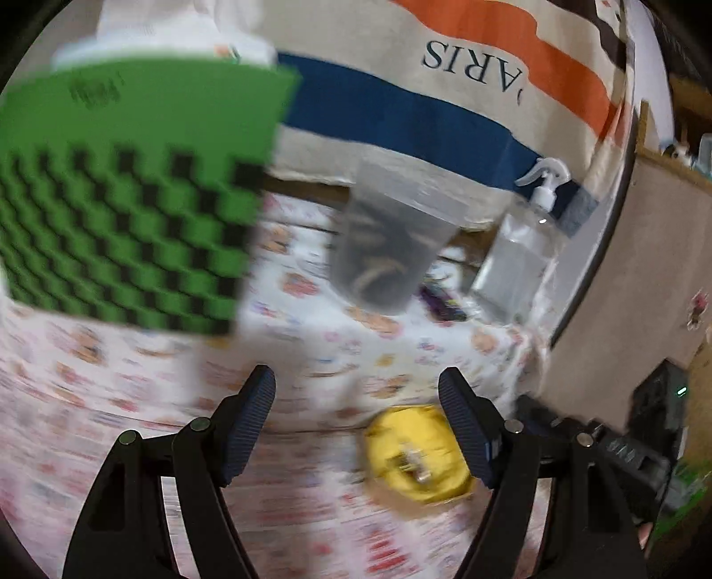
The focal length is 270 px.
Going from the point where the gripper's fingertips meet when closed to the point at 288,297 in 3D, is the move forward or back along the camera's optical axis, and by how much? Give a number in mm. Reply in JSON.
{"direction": "forward", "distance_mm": 59}

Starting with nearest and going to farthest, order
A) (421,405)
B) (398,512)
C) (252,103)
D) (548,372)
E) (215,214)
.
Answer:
1. (252,103)
2. (215,214)
3. (398,512)
4. (421,405)
5. (548,372)

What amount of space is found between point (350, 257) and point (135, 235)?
0.149 m

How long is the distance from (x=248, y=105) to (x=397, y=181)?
109 mm

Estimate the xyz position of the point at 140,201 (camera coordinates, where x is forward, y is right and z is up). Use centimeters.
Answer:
(8.2, -8.8, 3.9)

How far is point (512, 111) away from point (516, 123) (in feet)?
0.088

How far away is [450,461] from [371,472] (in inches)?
3.79

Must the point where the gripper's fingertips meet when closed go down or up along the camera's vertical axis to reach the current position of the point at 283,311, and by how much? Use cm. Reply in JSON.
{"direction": "up", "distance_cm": 2.6}

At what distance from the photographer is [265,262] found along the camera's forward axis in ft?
0.717

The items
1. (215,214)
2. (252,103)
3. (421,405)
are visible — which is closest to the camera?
(252,103)

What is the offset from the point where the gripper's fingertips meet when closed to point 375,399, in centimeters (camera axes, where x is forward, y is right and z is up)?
(12.6, 2.1, -6.6)

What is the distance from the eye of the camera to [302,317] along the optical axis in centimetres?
18.0

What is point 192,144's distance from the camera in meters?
0.078

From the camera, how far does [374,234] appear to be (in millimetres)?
188

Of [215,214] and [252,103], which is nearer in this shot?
[252,103]

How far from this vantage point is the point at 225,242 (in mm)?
108

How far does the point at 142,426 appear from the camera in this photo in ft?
0.573

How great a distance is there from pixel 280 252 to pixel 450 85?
22.8 cm

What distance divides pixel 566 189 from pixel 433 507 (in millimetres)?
361

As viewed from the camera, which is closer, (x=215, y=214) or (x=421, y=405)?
(x=215, y=214)

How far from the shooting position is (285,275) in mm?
212

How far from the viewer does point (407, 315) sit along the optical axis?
0.768 feet

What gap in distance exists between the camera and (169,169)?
0.263 ft

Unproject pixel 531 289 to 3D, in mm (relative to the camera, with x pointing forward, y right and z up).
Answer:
(295, 225, 10)

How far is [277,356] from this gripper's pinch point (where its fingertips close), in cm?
7.6

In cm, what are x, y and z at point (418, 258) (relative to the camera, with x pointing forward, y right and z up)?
(20.1, 4.8, 2.9)

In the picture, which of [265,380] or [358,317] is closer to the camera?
[265,380]
